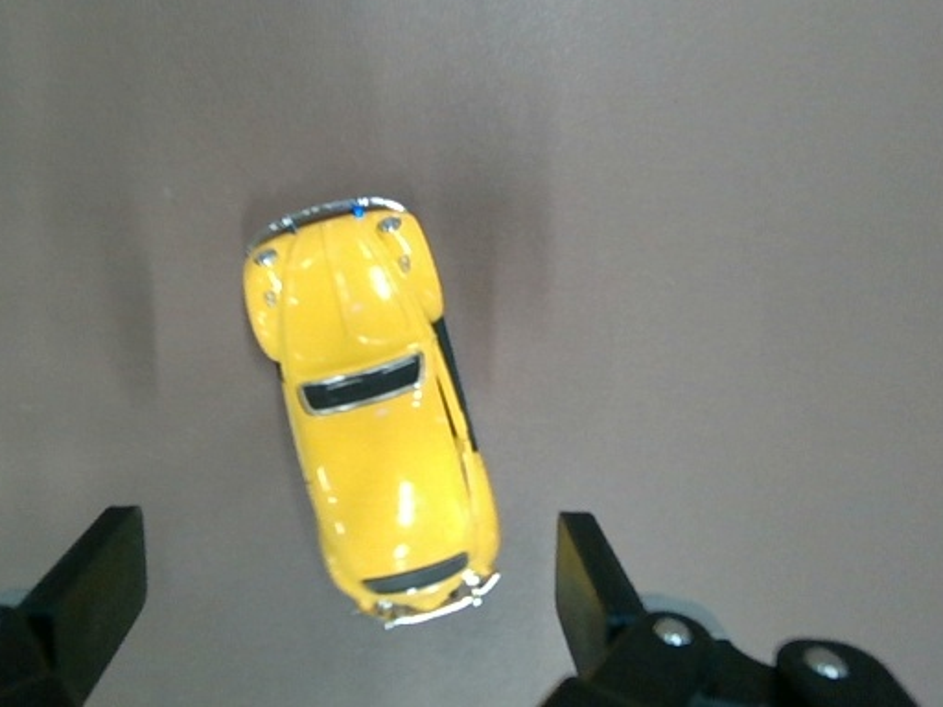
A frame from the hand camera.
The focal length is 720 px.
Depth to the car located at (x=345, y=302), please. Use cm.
The camera is 15.6cm from the car located at (x=345, y=302).
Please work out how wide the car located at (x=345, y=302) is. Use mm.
About 40mm, judging by the image.
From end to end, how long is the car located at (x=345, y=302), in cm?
Looks like 10.4cm.
